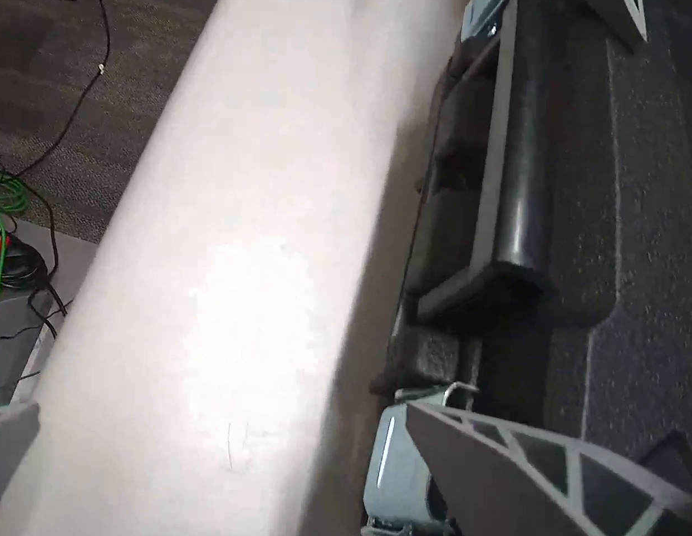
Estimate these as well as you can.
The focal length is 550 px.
Q: please estimate depth for the spot at pixel (x=175, y=505)
A: 116 mm
B: 293 mm
C: 73 mm
D: 184 mm
A: D
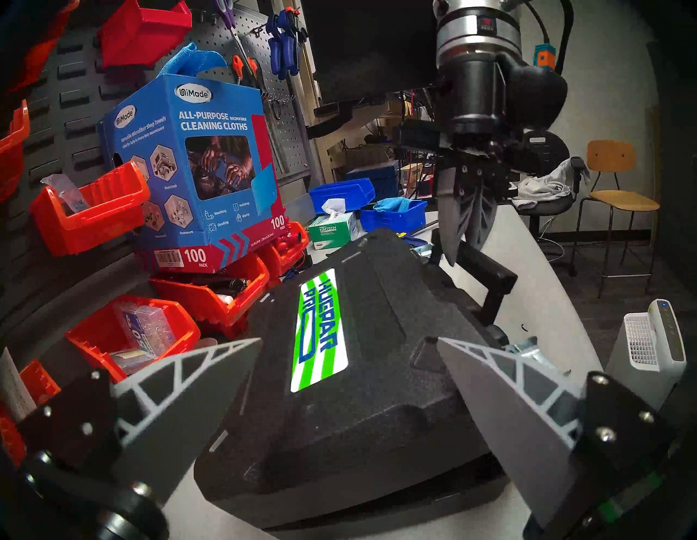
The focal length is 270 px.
Q: please estimate depth for the spot at pixel (x=180, y=103)
A: 259 mm
B: 175 mm
A: A
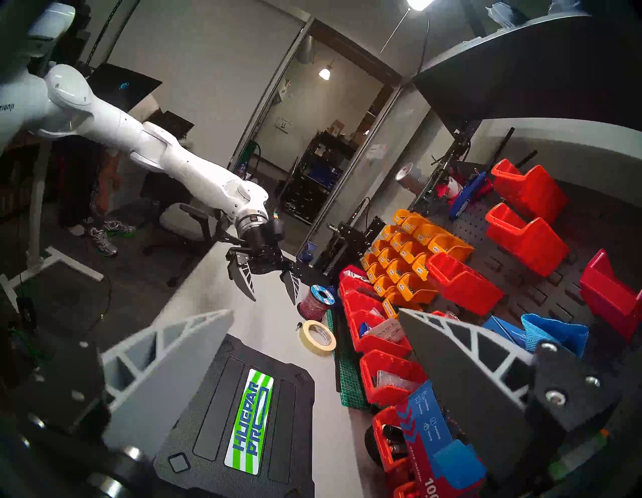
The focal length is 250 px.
Q: please estimate depth for the spot at pixel (x=83, y=310)
A: 3171 mm
B: 1904 mm
C: 5281 mm
D: 1143 mm
A: D
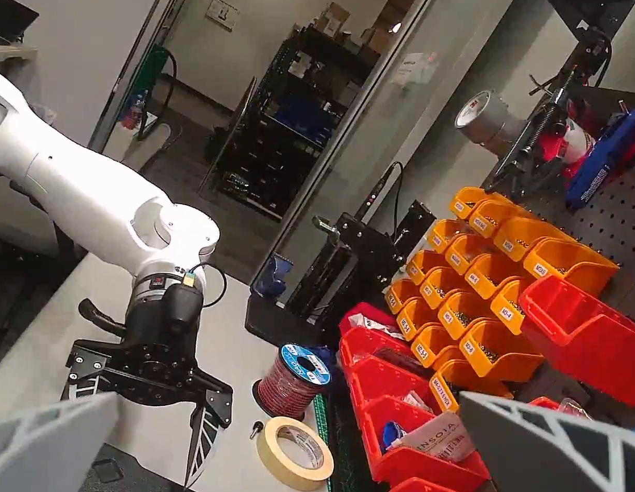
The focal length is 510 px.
Q: please estimate depth for the spot at pixel (x=124, y=142)
A: 3734 mm
B: 2571 mm
A: B
